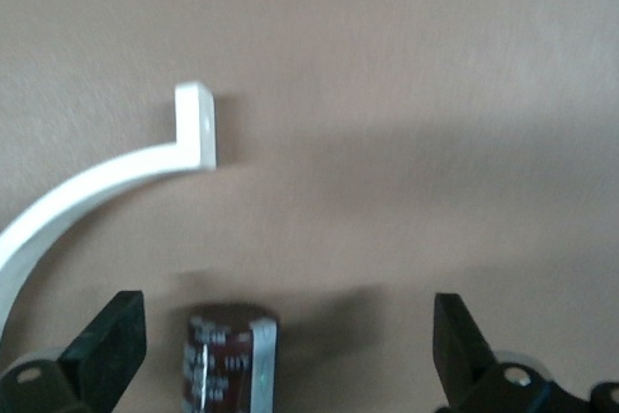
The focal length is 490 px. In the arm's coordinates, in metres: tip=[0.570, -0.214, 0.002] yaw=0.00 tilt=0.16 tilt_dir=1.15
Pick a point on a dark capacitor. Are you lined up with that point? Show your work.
Dark capacitor: at (230, 371)
Where the gripper would land: (289, 312)
Gap right in the picture ≈ -0.017 m
Gap up in the picture ≈ -0.007 m
Picture right, in the arm's axes = (cos(yaw), sin(yaw)) = (cos(0.00), sin(0.00)) = (1.000, 0.000)
Picture up, in the arm's axes = (-sin(yaw), cos(yaw)) = (0.000, 1.000)
Move = gap right × picture right + gap up × picture up = -0.017 × (1.000, 0.000) + (-0.007) × (0.000, 1.000) = (-0.017, -0.007) m
Goal = tip + move = (0.570, -0.214) + (-0.017, -0.007) = (0.553, -0.221) m
Length of the move = √((-0.017)² + (-0.007)²) = 0.018 m
Lined up (within 0.02 m)? 0.018 < 0.02, so yes
